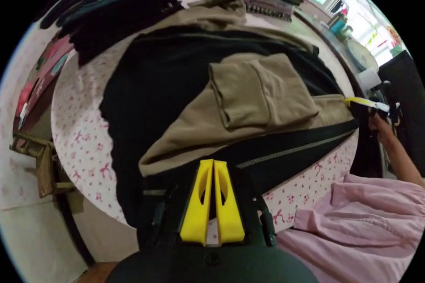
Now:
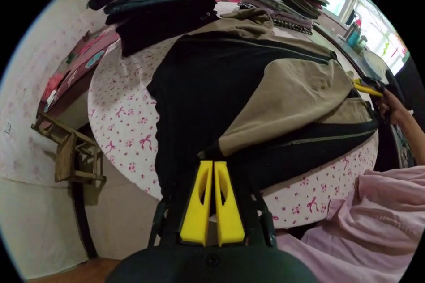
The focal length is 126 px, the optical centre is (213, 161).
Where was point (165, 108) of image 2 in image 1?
[116, 133]
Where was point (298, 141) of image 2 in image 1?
[260, 158]
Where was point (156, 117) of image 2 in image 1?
[110, 143]
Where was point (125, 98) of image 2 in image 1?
[81, 119]
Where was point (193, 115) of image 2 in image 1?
[144, 140]
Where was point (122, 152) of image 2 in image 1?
[87, 182]
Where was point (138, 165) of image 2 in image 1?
[103, 195]
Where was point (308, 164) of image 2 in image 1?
[272, 181]
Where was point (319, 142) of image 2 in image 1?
[286, 156]
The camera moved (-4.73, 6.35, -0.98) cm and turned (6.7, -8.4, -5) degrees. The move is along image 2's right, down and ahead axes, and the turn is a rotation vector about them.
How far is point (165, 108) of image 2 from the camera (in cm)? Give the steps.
Same point in image 1: (116, 133)
Lens distortion: too large to triangulate
Depth ~ 22.7 cm
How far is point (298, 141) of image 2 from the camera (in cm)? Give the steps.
Same point in image 1: (260, 158)
Lens distortion: too large to triangulate
Depth ~ 19.8 cm
